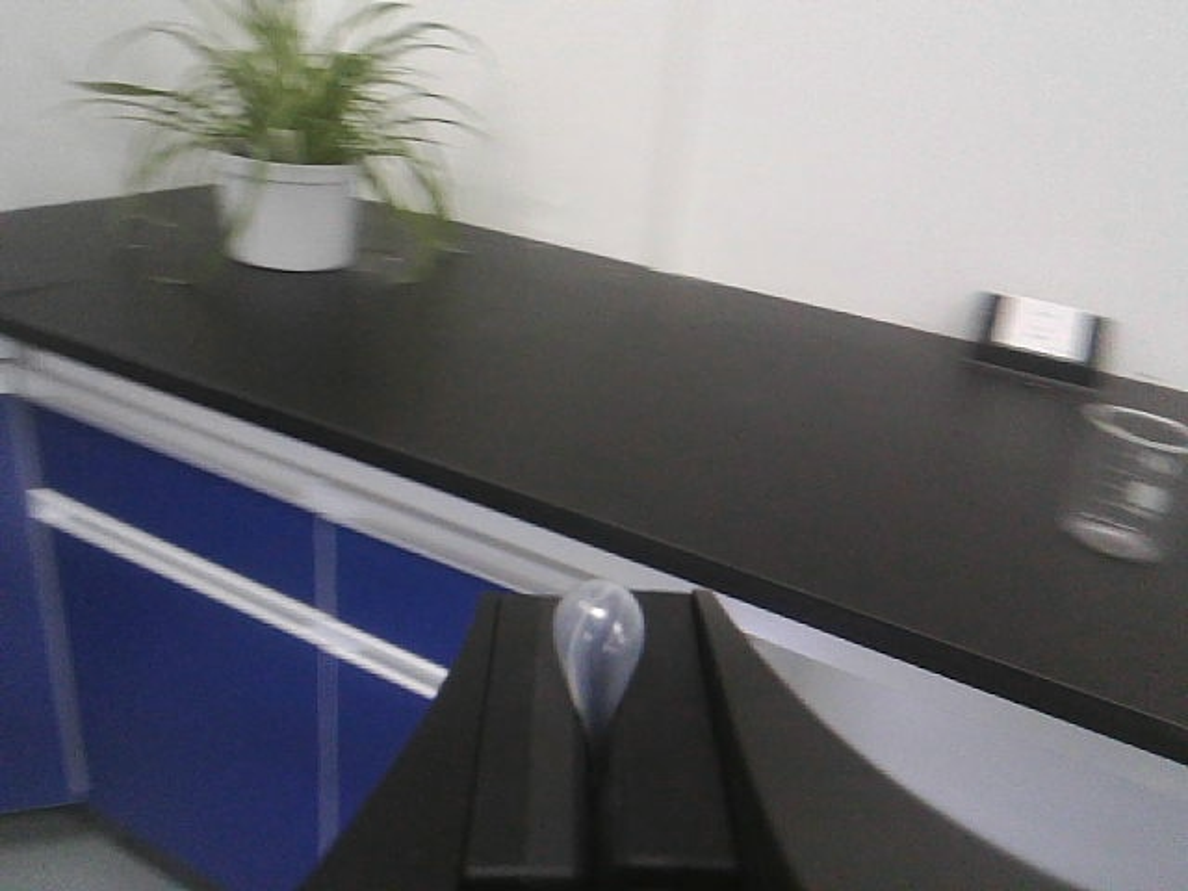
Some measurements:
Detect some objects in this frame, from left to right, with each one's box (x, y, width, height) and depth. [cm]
1. green plant white pot: [219, 154, 139, 117], 103.7 cm
2. clear glass cup: [1060, 405, 128, 157], 65.7 cm

